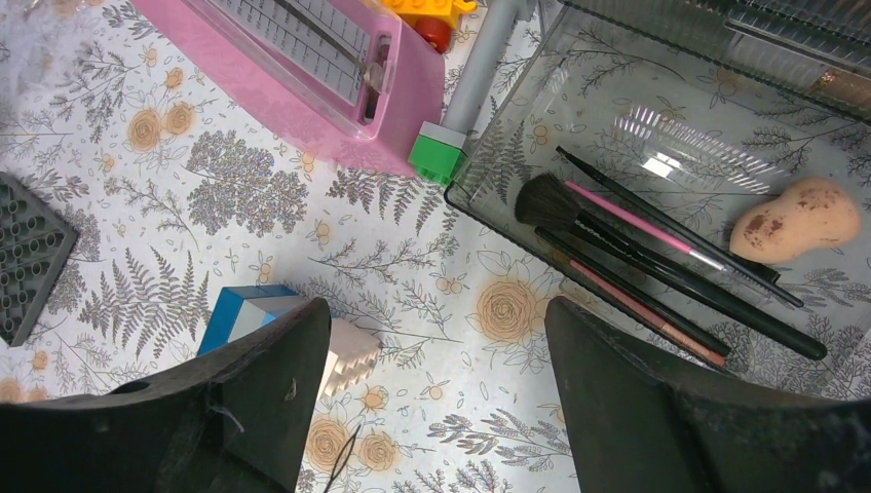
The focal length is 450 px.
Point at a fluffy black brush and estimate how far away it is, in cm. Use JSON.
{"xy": [548, 210], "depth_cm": 27.9}
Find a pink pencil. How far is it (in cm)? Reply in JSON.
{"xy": [612, 207], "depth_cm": 27.7}
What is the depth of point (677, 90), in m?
0.28
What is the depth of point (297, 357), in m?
0.12
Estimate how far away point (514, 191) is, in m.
0.31
